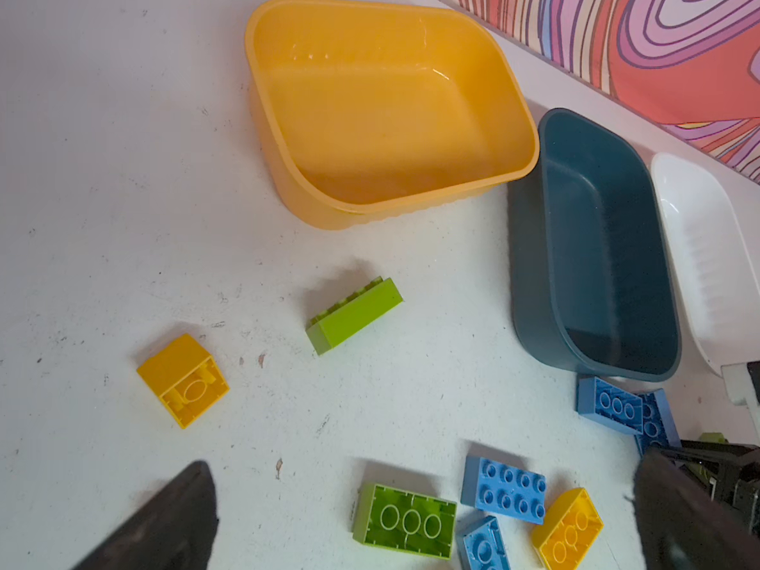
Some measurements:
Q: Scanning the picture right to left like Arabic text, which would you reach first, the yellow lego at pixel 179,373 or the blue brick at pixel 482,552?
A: the blue brick
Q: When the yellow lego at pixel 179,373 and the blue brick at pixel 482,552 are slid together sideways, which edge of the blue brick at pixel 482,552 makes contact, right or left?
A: left
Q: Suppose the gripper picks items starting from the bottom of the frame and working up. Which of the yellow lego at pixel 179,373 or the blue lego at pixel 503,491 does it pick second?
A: the yellow lego
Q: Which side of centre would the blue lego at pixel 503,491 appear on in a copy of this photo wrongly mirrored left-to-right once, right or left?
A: left
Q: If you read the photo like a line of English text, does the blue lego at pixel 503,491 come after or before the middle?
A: after
